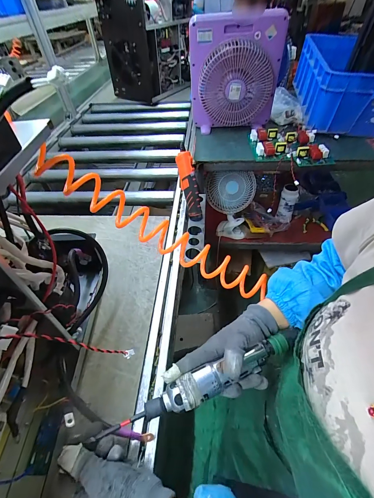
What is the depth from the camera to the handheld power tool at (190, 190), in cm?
71.7
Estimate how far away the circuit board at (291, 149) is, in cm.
88.9
